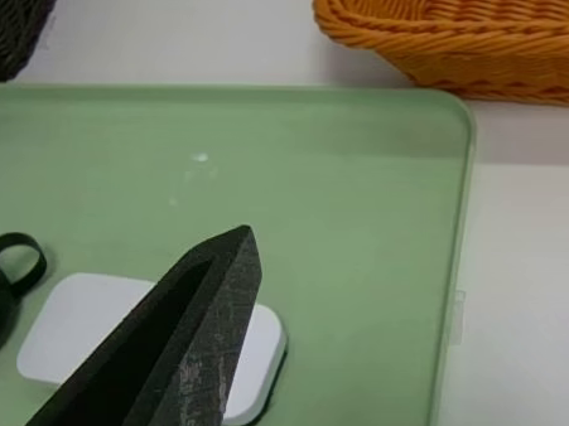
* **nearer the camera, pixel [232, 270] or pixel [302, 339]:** pixel [232, 270]
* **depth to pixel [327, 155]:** 49 centimetres
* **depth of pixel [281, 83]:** 54 centimetres
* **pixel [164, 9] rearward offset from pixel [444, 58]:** 17 centimetres
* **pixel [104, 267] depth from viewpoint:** 50 centimetres
